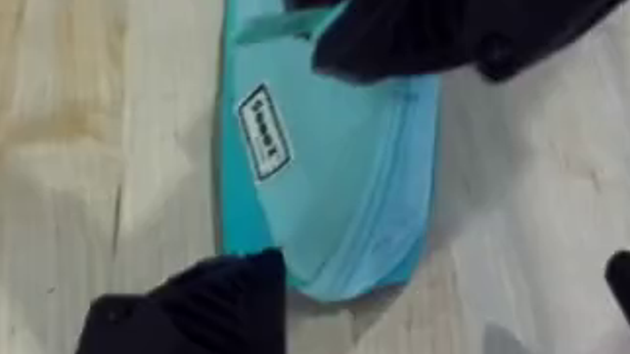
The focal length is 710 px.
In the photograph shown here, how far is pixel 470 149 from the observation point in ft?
1.064

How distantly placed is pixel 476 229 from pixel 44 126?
18.6 cm

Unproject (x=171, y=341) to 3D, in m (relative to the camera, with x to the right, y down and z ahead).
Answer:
(-0.031, 0.035, 0.150)

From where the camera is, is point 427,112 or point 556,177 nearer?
point 427,112

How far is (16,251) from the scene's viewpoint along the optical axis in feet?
0.862

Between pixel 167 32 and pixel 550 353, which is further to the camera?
pixel 167 32

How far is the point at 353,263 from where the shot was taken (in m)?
0.234

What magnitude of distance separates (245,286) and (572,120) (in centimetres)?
22.7

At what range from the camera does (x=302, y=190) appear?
240 mm

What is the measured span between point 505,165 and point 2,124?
0.217 m

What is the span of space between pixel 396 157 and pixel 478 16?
0.269 feet

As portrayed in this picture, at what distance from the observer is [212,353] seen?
150 mm

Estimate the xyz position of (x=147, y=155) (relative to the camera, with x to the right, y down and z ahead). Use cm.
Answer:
(-6.9, -0.9, 29.4)

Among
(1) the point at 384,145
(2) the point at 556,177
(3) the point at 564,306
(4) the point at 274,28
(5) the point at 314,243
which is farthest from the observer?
(2) the point at 556,177

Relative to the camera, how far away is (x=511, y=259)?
29.9cm

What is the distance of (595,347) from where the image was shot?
0.285 metres

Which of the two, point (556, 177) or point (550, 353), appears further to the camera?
point (556, 177)

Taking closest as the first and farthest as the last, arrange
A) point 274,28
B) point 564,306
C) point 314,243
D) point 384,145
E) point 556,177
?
1. point 274,28
2. point 384,145
3. point 314,243
4. point 564,306
5. point 556,177

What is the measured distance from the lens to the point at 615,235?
12.36 inches

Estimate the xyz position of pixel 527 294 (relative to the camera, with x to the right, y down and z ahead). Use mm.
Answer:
(86, 48, 292)

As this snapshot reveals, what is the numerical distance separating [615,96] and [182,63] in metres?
0.209

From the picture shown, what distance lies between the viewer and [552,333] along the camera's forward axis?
285mm

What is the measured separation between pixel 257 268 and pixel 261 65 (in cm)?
10.6
